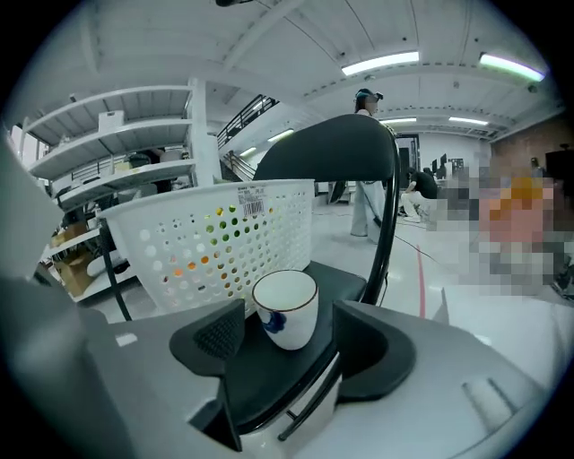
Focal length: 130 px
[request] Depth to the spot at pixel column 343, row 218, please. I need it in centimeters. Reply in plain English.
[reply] The depth is 227.2 centimetres.
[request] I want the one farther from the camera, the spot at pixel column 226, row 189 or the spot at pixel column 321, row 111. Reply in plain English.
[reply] Looks like the spot at pixel column 321, row 111.
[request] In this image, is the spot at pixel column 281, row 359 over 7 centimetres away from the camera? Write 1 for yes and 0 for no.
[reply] 1
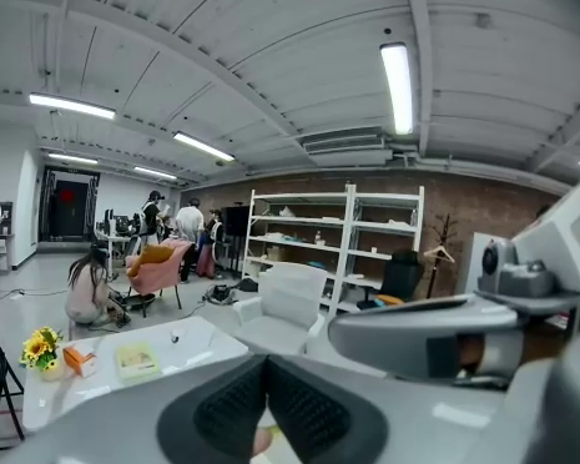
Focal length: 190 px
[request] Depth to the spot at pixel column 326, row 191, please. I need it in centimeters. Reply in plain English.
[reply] The depth is 372.4 centimetres.
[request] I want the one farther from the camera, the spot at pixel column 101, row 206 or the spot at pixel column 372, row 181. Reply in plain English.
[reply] Looks like the spot at pixel column 101, row 206.
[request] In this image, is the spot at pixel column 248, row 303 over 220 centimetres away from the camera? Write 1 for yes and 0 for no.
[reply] 0
